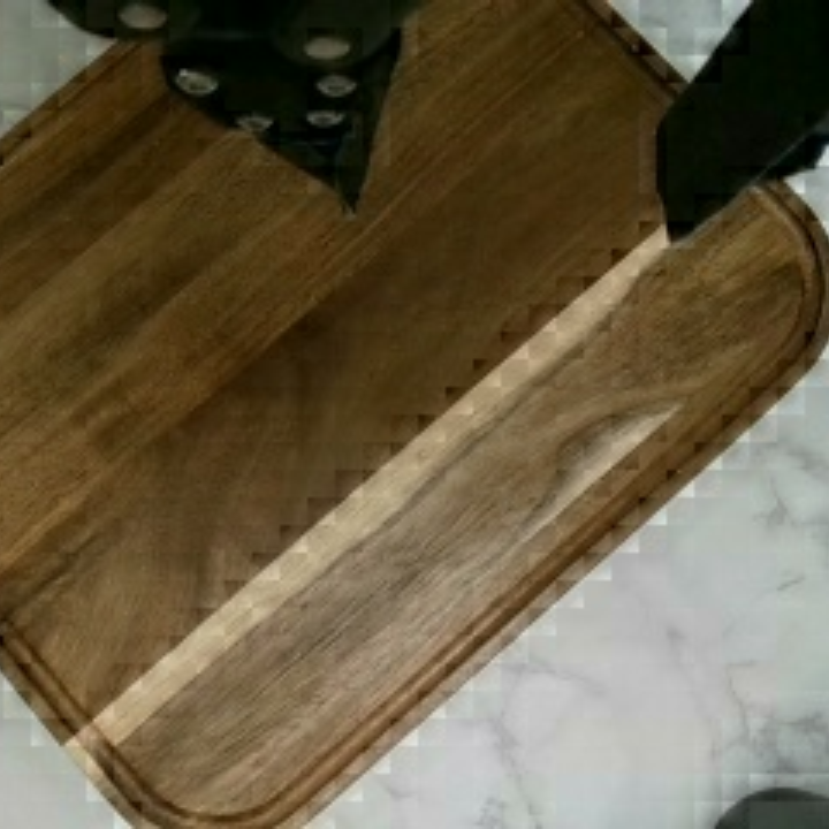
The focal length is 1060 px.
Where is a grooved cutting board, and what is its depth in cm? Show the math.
Position in the image: (250, 436)
Edge pixels: (87, 72), (545, 607)
Size in the image = sqrt((545 - 87)**2 + (607 - 72)**2) = 704 px
Real size ~ 31.5 cm
Depth = focal length * real size / size in the image = 1060 * 31.5 / 704 = 47.4 cm
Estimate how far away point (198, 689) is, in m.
0.444
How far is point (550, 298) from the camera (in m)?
0.464
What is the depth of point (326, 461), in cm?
45.5
